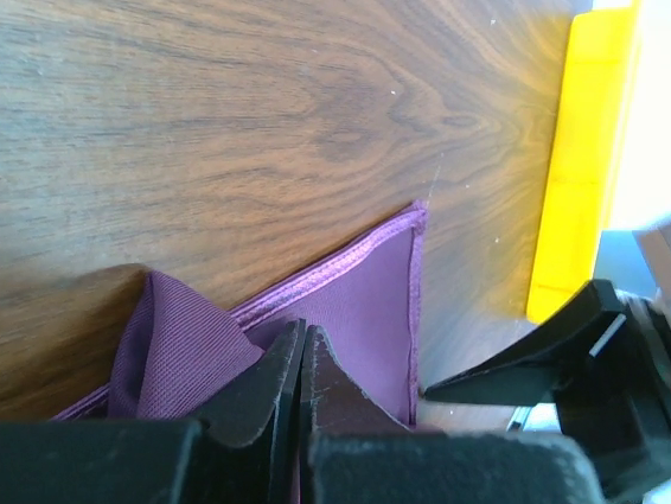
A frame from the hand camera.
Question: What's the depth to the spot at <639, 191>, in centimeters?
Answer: 68.0 cm.

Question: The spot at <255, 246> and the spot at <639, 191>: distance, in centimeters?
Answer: 72.7 cm.

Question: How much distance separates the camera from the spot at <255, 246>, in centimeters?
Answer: 13.4 cm.

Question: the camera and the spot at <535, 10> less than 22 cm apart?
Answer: Nope.

